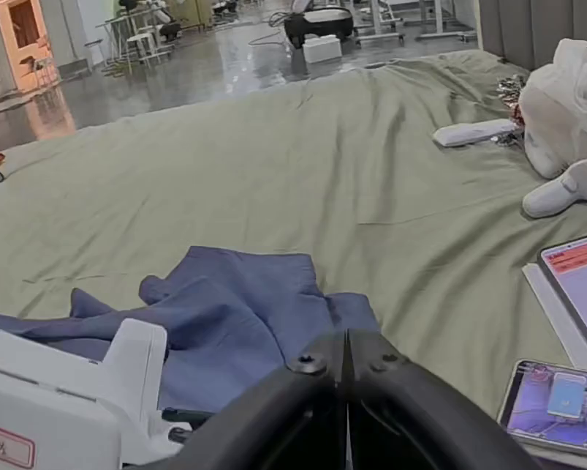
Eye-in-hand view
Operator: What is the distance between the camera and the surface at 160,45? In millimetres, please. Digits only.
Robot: 6027
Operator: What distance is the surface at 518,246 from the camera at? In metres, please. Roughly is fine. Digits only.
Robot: 0.42
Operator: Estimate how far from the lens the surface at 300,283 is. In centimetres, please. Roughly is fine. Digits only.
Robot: 43
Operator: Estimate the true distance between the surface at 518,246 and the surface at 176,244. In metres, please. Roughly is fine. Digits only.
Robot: 0.44
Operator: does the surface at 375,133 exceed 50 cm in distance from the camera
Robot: yes
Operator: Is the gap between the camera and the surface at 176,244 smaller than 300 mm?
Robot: no
